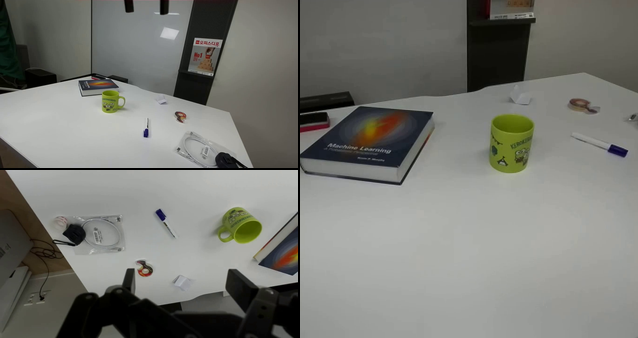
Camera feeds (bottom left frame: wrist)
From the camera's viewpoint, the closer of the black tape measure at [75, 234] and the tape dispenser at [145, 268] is the black tape measure.
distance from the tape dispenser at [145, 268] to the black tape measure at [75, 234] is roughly 299 mm
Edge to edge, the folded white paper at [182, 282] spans 56 mm.
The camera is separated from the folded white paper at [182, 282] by 794 mm.
